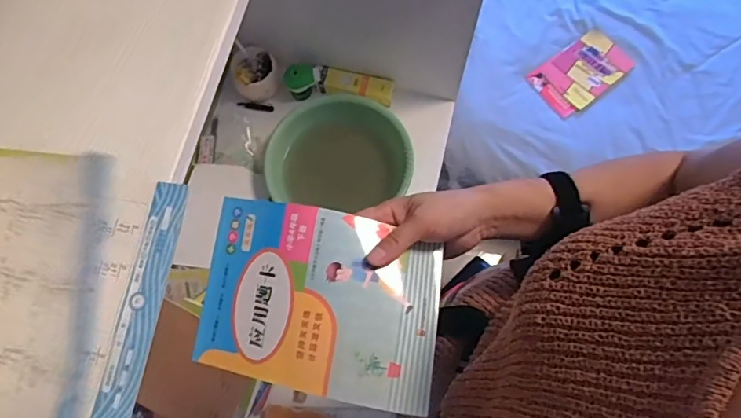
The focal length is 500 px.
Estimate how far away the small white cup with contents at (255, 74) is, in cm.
108.2
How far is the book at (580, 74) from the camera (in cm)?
147.7
